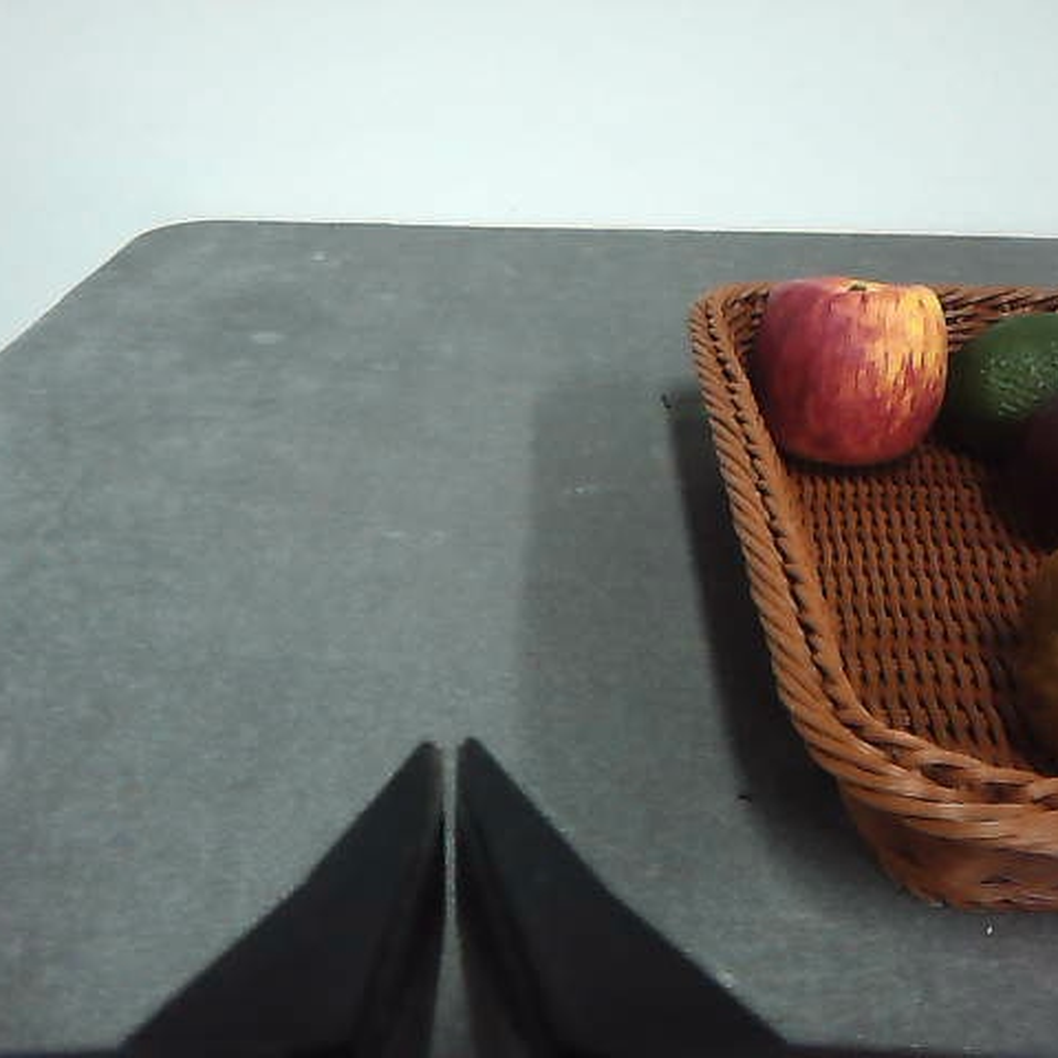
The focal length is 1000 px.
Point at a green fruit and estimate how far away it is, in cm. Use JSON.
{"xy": [1030, 358], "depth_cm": 36.9}
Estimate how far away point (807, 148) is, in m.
0.67
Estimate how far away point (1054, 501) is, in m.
0.33
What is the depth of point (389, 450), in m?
0.43
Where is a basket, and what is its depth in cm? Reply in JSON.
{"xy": [891, 571], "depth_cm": 33.5}
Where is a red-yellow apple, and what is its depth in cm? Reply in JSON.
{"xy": [847, 364], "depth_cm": 35.6}
